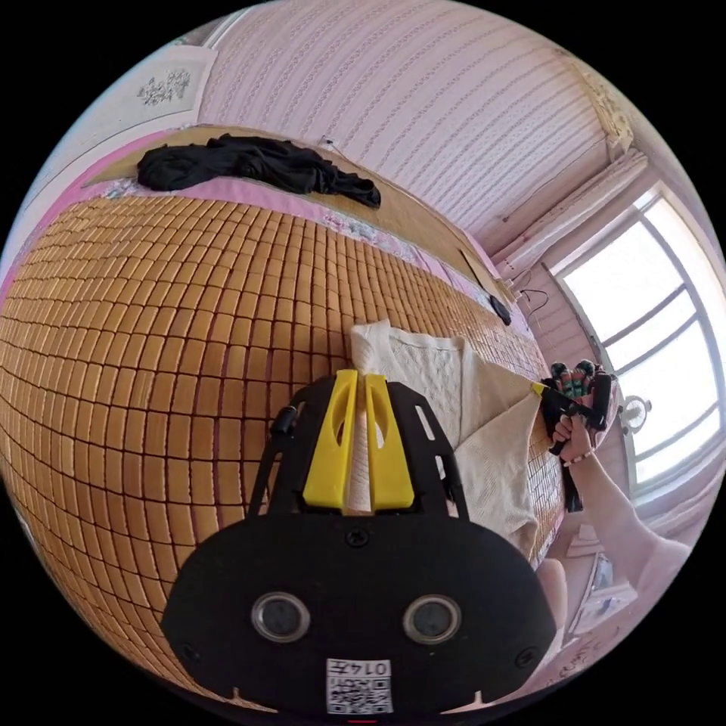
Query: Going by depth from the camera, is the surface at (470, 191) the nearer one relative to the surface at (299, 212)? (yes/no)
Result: no
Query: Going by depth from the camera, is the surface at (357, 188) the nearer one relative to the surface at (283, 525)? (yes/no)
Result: no
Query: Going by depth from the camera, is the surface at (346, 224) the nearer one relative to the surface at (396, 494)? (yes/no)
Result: no
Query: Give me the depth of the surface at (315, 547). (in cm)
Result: 4.3 cm
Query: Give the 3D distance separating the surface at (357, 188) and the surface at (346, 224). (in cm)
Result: 27.3 cm
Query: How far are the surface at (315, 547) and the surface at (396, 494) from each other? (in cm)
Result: 3.0 cm
